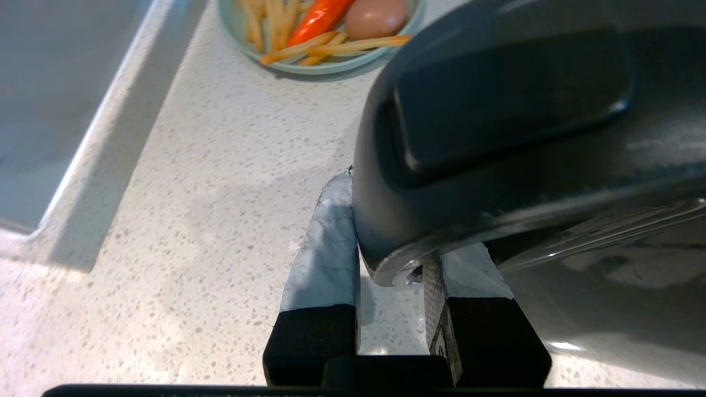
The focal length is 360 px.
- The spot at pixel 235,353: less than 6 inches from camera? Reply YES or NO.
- NO.
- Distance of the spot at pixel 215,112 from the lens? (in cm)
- 32.4 centimeters.
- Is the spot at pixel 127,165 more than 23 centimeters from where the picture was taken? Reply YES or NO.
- YES.
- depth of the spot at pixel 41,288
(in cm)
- 27.9 centimeters.
